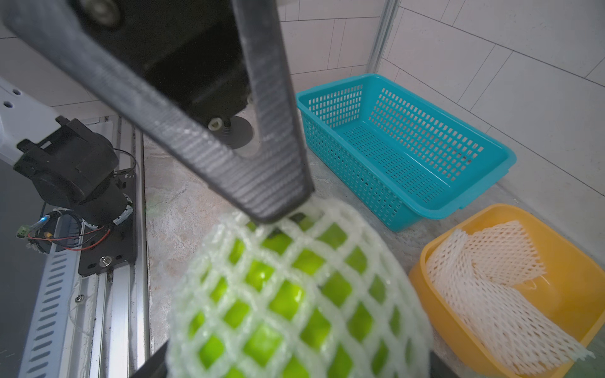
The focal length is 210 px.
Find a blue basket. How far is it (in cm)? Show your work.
Pixel: (417, 163)
Endpoints: (348, 186), (431, 104)
Size in the image = sqrt((431 - 348)^2 + (186 - 104)^2) = 117 px
True size ≈ 25.1 cm
Distance from the camera = focal length * true size / size in the image = 210 * 25.1 / 117 = 45.1 cm
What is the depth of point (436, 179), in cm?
47.1
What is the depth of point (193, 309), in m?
0.062
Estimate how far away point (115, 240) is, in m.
0.339
